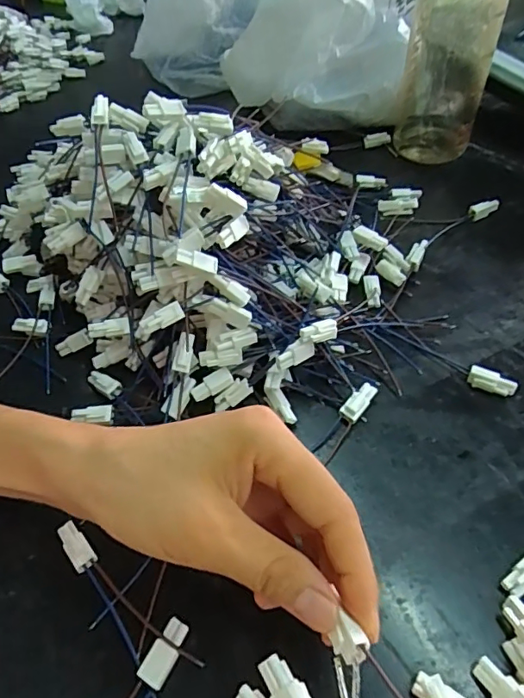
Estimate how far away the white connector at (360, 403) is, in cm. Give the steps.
Edge pixels: (373, 385), (344, 420)
Real size ≈ 2.6 cm
Size in the image = √((373 − 344)² + (420 − 385)²) = 45 px
Focal length ≈ 520 px
Depth = focal length × real size / size in the image = 520 × 2.6 / 45 = 30.0 cm
